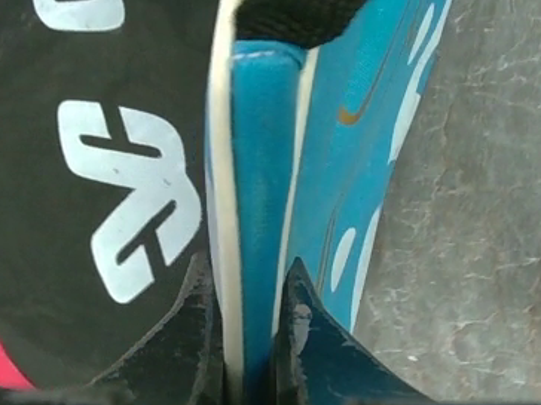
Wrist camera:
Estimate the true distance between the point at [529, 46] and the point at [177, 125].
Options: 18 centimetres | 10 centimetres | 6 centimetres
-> 18 centimetres
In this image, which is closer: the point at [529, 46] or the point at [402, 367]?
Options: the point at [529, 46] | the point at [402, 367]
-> the point at [529, 46]
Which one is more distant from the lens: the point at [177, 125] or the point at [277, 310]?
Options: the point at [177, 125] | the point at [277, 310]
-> the point at [177, 125]
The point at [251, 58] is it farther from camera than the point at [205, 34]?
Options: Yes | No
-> No
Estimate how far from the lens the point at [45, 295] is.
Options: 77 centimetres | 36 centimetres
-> 36 centimetres
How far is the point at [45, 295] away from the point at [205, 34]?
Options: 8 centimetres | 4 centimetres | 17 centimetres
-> 17 centimetres
